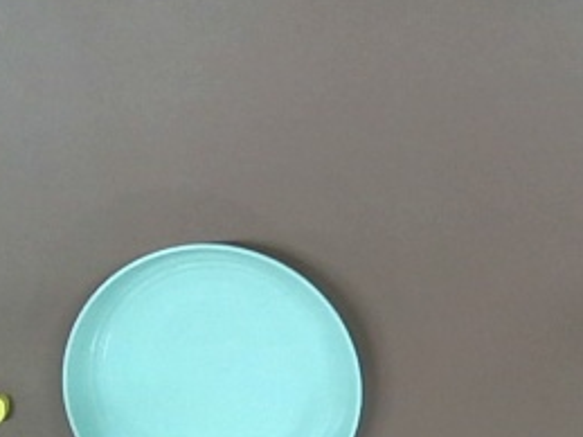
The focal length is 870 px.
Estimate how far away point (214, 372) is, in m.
0.59
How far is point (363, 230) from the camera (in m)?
0.57
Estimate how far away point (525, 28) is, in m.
0.54
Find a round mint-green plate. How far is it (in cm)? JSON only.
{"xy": [210, 368], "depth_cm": 59.1}
